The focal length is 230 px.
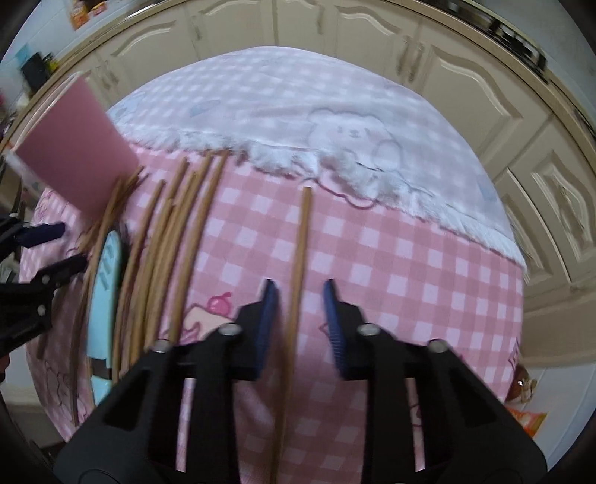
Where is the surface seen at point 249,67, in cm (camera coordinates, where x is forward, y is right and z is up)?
(22.1, -6.0, 19.3)

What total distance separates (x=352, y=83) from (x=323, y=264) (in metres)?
0.191

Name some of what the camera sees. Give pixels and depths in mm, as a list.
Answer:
- lone chopstick (303, 238): 138 mm
- checked cloth (391, 260): 133 mm

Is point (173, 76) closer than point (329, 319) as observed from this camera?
No

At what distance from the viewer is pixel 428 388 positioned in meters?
0.054

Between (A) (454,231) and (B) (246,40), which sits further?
(B) (246,40)

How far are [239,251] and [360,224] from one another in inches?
3.03

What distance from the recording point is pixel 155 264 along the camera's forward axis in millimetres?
130

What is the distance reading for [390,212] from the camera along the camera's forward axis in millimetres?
146

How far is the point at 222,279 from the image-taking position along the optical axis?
12.9cm

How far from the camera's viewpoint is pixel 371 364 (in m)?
0.064

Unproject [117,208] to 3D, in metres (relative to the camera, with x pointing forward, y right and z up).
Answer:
(0.145, -0.150, 0.017)

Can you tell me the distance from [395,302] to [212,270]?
0.363ft

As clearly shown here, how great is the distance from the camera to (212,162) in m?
0.164

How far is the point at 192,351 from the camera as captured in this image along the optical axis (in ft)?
0.229

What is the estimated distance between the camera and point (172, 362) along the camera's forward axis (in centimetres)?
6.1

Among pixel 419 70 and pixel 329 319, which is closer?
pixel 329 319

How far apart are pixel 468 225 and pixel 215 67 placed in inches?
12.73
